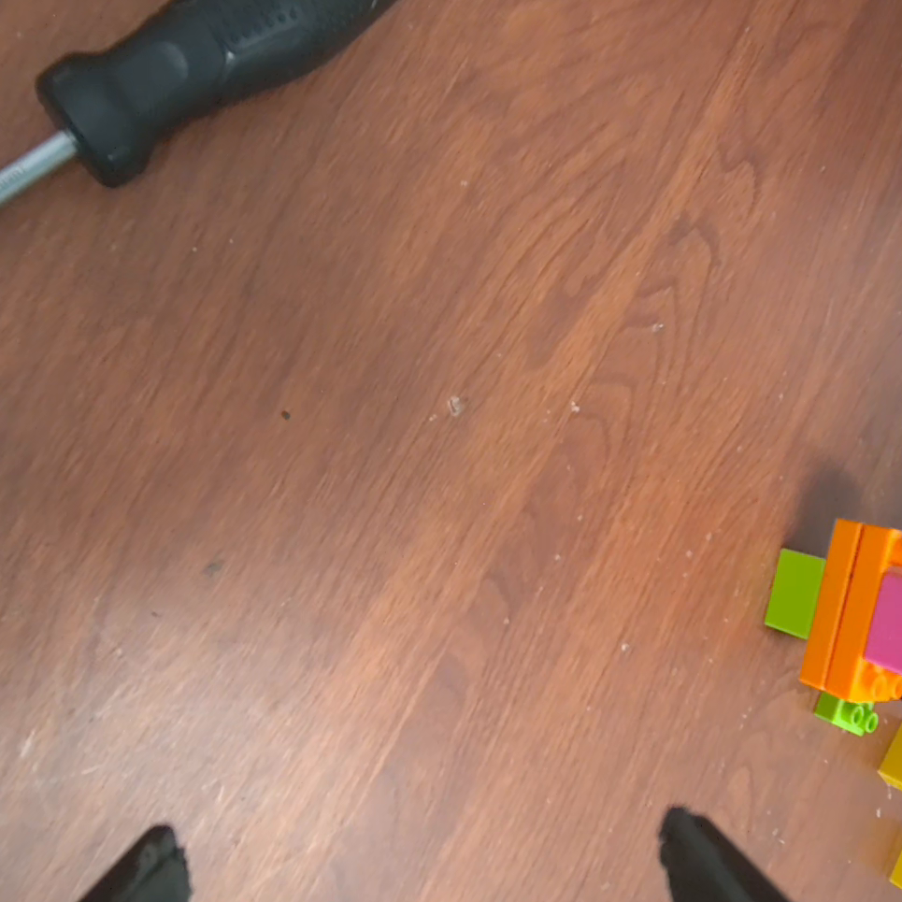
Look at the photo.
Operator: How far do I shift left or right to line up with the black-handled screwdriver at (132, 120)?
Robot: left 5.9 cm
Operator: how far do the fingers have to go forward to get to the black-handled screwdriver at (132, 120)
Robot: roughly 7.5 cm
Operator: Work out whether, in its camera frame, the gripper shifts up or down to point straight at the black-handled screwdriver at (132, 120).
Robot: up
